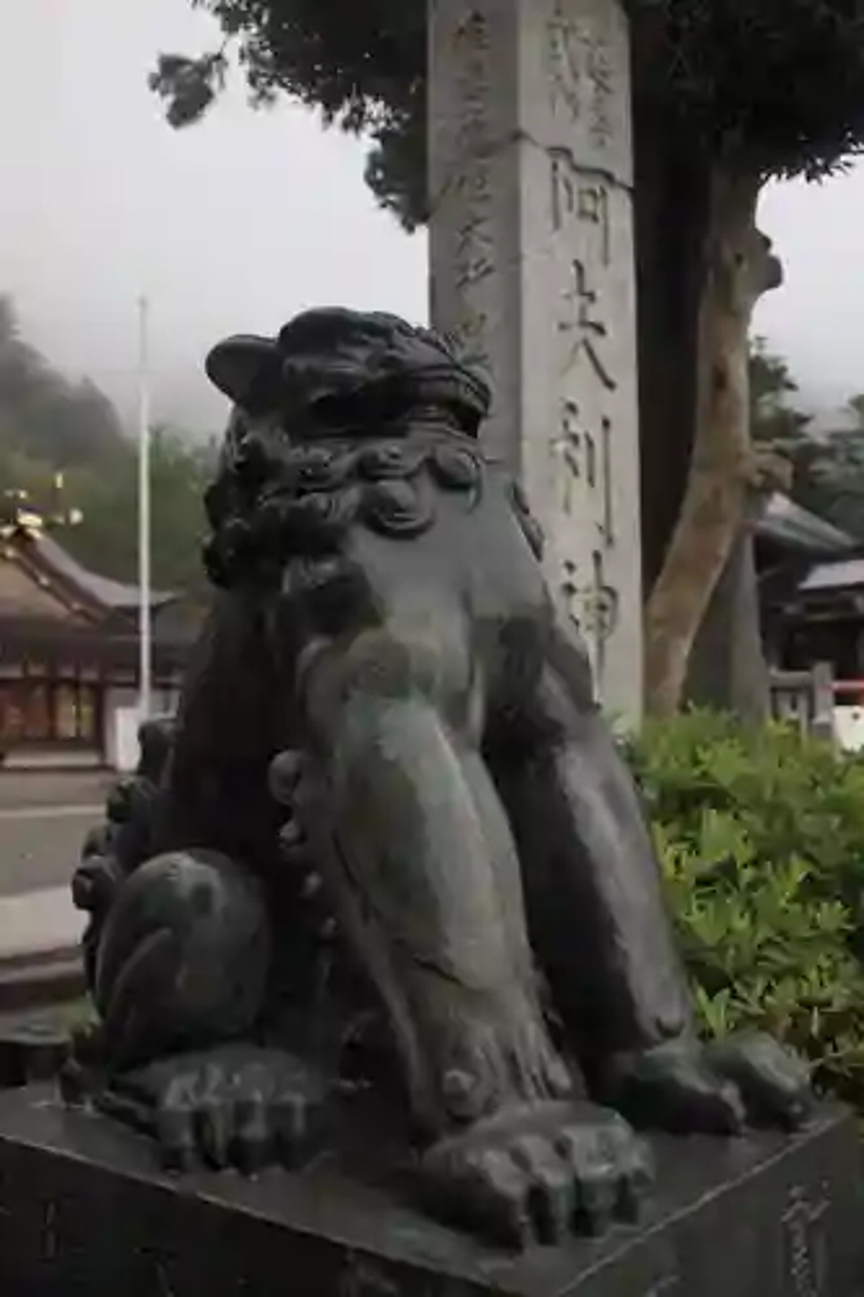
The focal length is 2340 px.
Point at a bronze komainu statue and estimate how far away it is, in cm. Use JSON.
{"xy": [395, 823], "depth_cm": 246.9}
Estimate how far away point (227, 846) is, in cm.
281.9
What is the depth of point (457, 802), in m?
2.489
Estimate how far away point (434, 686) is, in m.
2.568
